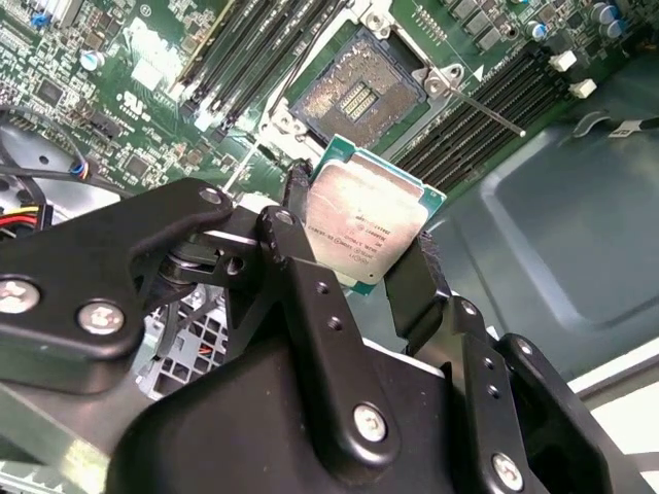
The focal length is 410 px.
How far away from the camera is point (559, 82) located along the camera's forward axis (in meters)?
0.210

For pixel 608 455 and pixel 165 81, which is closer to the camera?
pixel 608 455

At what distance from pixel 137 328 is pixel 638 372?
149mm

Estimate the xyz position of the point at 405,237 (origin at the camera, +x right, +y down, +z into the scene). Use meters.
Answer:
(0.028, -0.003, 0.147)

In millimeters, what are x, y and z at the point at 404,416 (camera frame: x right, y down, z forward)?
(14, 32, 77)

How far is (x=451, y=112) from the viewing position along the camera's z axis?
231mm

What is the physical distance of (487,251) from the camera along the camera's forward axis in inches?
8.58

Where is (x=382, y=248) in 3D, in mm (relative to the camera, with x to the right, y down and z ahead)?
(20, 1, 149)

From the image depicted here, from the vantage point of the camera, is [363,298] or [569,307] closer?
[569,307]

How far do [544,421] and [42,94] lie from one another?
27.9 cm

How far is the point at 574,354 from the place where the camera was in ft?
0.490

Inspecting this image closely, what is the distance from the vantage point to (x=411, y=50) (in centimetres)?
21.2

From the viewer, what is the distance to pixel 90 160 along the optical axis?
0.250 m

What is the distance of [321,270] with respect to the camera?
3.72 inches

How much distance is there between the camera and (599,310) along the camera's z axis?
15.4cm

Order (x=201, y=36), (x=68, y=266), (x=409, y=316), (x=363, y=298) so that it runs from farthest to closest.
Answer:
1. (x=363, y=298)
2. (x=201, y=36)
3. (x=409, y=316)
4. (x=68, y=266)

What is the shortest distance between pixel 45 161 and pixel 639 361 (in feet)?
1.075

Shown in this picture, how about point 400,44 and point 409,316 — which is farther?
point 400,44

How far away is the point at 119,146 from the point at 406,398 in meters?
0.234

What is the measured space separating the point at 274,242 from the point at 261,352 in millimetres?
34

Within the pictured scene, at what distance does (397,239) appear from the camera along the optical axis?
0.147 meters

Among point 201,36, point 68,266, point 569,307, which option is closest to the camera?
point 68,266

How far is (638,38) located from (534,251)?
0.125m
